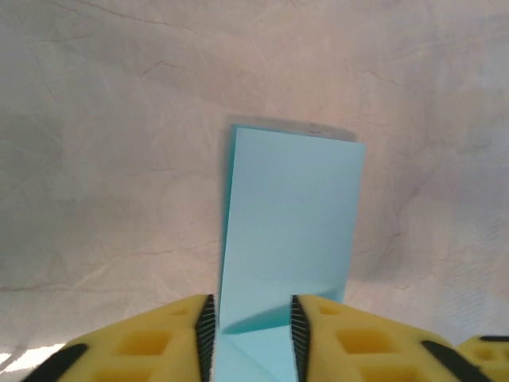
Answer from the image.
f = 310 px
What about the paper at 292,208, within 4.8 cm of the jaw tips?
no
